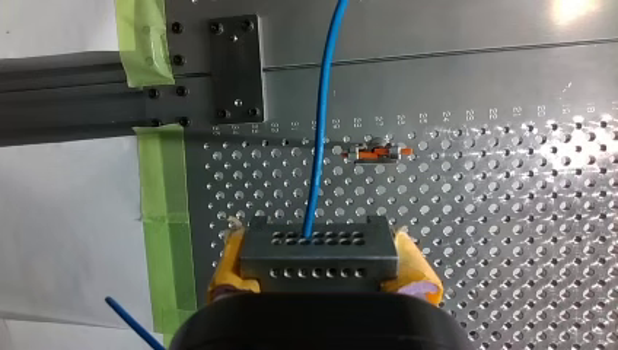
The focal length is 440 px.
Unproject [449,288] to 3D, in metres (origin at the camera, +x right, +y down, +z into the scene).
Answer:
(0.131, 0.095, 0.414)

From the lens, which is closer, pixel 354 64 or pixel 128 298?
pixel 354 64

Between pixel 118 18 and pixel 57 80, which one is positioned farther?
pixel 57 80

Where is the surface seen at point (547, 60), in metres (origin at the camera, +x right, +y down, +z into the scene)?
(0.204, -0.109, 0.380)

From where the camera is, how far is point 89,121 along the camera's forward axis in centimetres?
46.0

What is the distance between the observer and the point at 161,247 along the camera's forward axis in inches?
17.93

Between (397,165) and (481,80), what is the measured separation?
10.4 cm

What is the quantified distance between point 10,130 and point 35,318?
21.0cm

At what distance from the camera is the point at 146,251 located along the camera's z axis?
45.9cm

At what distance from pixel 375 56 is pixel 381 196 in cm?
12.9

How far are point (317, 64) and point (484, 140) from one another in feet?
0.55

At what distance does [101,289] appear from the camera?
47.4 cm

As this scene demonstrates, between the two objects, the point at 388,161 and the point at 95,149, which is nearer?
the point at 388,161

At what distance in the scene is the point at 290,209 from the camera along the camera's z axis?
430mm

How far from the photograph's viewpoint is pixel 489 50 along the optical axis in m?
0.39

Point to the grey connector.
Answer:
(319, 244)

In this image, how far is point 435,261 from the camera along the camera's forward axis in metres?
0.42

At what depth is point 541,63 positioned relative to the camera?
38.1 centimetres
